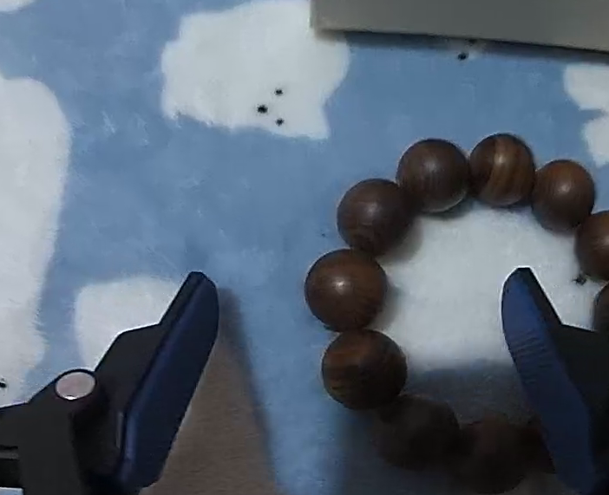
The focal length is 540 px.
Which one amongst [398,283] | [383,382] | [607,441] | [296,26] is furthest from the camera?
[296,26]

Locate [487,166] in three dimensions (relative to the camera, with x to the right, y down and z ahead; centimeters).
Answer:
(4.8, -2.0, 13.3)

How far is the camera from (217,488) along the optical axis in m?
0.121

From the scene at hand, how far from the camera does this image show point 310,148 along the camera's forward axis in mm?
147

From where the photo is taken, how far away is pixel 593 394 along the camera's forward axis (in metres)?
0.074

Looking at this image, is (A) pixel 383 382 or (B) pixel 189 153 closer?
(A) pixel 383 382

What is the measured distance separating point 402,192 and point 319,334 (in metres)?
0.041

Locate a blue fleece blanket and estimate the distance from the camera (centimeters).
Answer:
(81,10), 15.5 centimeters

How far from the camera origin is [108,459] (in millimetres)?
71

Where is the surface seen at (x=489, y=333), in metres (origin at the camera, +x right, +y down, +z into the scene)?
(0.047, 0.024, 0.133)

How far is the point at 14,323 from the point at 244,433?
0.066 meters

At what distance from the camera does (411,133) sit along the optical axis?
14.9cm

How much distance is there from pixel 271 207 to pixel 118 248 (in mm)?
42

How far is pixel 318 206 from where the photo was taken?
0.142 metres

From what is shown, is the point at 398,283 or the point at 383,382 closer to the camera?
the point at 383,382

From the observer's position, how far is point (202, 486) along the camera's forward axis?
0.397 feet

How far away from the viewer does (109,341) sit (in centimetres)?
12.9

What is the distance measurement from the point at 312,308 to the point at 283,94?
65mm
